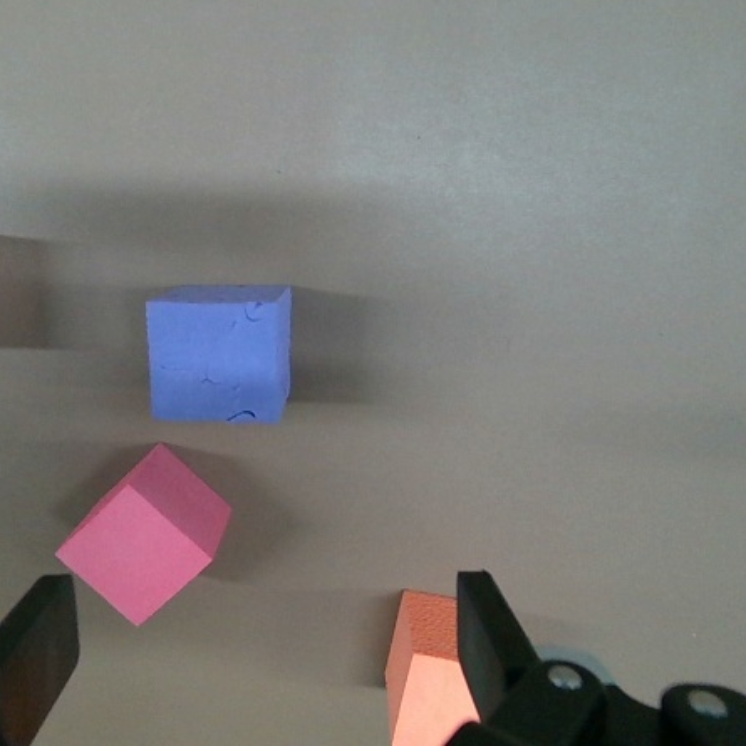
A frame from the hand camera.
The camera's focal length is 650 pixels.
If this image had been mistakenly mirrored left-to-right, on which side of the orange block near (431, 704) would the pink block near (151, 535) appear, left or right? Right
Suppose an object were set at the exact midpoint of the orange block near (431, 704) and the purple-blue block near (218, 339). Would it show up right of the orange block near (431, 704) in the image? No
